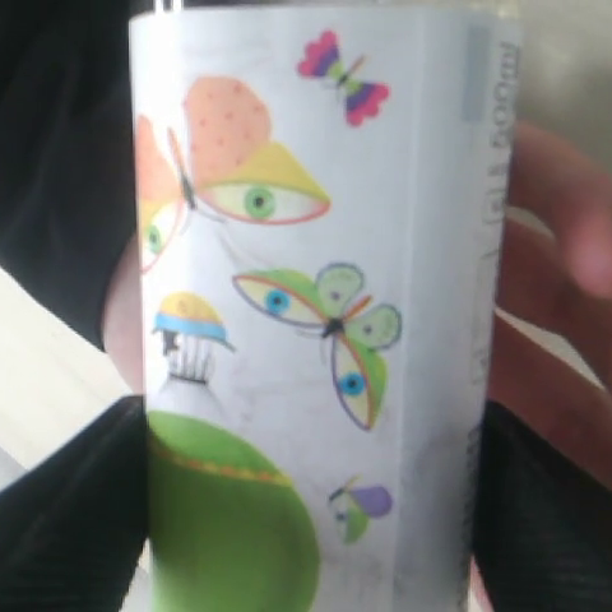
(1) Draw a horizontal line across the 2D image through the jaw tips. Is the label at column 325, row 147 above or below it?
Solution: above
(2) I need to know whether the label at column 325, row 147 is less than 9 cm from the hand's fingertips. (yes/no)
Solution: yes
